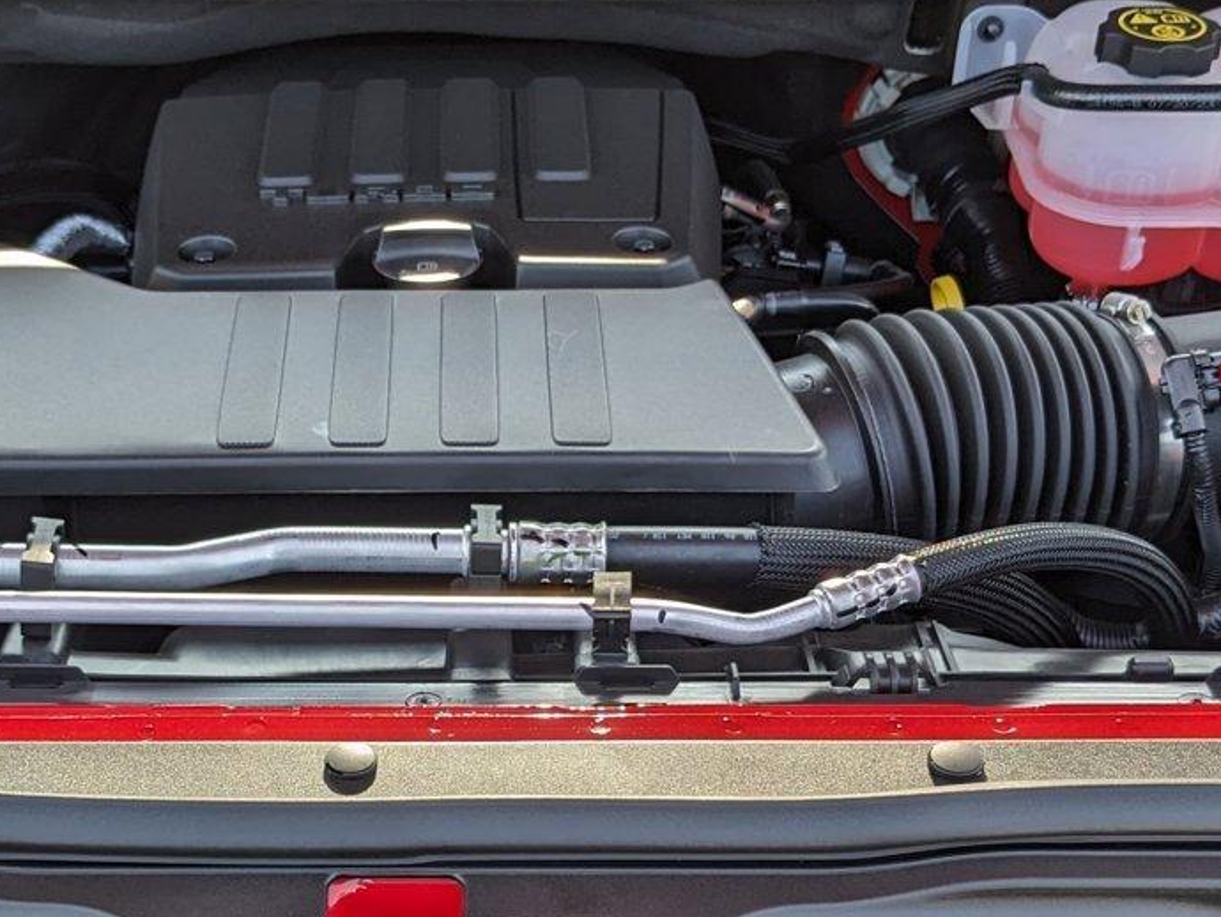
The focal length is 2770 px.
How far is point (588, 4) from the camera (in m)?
1.533
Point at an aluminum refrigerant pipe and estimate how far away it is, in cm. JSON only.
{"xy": [195, 611], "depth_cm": 119.5}
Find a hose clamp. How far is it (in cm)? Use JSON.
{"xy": [1154, 388], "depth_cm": 133.6}
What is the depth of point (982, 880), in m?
0.967
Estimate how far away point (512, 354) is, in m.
1.302
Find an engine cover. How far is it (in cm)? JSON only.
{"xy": [181, 383], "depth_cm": 128.7}
